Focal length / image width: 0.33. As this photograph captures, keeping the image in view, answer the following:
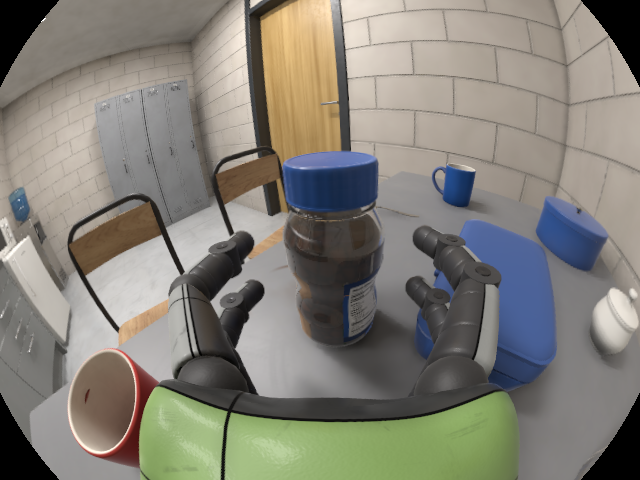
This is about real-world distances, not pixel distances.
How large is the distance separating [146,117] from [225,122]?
3.315 feet

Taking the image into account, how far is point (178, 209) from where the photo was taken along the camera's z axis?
2.320 metres

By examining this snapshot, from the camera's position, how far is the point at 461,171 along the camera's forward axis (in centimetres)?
40.1

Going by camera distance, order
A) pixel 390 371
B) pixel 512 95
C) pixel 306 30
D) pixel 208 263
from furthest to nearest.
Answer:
pixel 306 30
pixel 512 95
pixel 390 371
pixel 208 263

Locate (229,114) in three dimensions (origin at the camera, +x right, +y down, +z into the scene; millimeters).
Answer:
(-993, -1377, 1917)

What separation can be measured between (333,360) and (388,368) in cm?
5.3

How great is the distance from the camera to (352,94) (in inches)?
42.22

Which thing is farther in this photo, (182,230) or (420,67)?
(182,230)

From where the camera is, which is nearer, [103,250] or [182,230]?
[103,250]

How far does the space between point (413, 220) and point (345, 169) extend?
1.121 ft

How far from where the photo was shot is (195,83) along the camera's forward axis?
210.4 centimetres

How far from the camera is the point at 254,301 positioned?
13.2 cm

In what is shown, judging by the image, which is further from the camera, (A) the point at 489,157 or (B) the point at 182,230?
(B) the point at 182,230

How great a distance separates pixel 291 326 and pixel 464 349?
202mm

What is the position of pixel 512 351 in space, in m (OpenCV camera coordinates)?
(0.135, 0.078, 0.091)

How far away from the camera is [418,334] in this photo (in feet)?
0.524

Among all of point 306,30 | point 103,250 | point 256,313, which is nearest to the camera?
point 256,313

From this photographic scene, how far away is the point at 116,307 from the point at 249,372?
185.6 cm

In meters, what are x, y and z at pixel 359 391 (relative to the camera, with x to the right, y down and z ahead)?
(0.034, 0.131, 0.150)

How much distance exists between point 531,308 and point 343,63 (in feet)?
4.655

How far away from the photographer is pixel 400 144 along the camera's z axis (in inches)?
41.58

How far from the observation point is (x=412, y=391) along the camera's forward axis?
0.065m

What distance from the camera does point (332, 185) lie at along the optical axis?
4.48 inches
